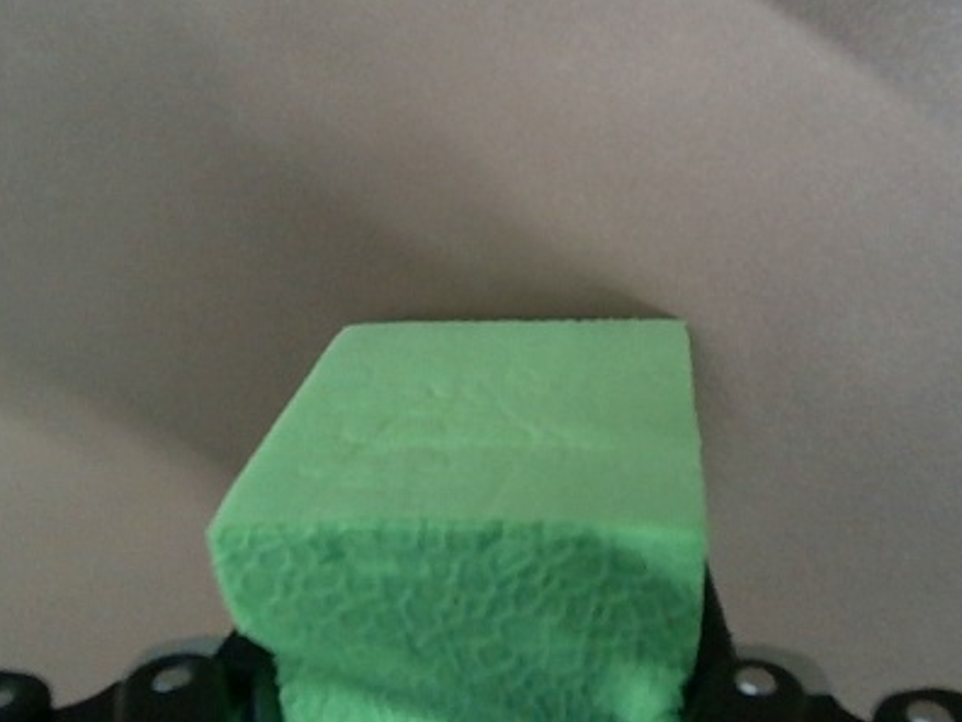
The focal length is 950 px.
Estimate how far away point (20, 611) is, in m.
0.210
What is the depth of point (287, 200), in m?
0.163
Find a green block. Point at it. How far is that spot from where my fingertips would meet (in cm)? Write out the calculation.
Where the fingertips would meet: at (500, 624), depth ≈ 16.4 cm
Green block: at (462, 543), depth ≈ 10.8 cm
Forward = object depth − fingertip depth = 10.8 − 16.4 = -5.6 cm
Right of the fingertips ≈ -0.1 cm
Down from the fingertips ≈ -3.1 cm
Straight-line distance = √(forward² + right² + down²) = √((-5.6)² + (-0.1)² + (-3.1)²) = 6.4 cm
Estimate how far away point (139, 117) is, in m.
0.162
